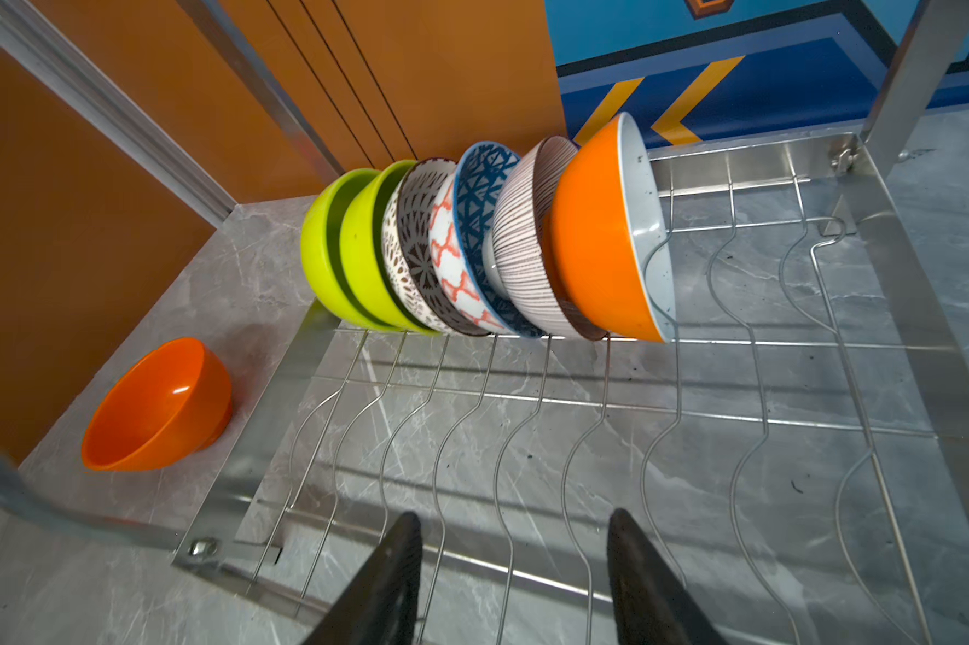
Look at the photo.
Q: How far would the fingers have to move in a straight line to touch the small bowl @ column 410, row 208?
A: roughly 17.0 centimetres
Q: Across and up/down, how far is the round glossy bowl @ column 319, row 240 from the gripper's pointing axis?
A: 12.3 centimetres left; 2.7 centimetres up
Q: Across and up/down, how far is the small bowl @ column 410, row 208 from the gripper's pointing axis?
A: 6.1 centimetres left; 4.7 centimetres up
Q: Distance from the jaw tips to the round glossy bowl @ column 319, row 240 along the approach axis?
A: roughly 16.2 centimetres
